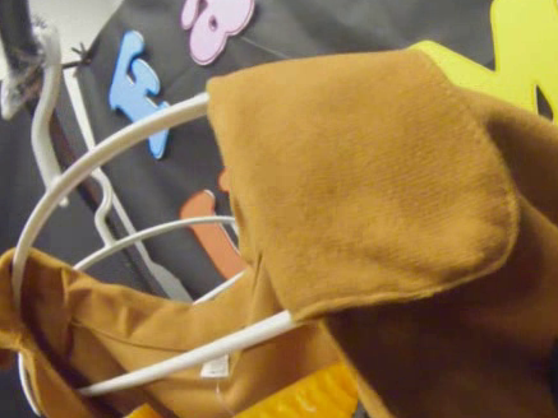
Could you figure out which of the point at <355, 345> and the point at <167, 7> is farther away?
point at <167, 7>
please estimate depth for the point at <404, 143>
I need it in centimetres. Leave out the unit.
9.1
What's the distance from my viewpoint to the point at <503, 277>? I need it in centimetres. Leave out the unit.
10.0
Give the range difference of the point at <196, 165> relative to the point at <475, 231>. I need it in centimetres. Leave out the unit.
84.5
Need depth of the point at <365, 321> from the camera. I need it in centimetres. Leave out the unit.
10.3
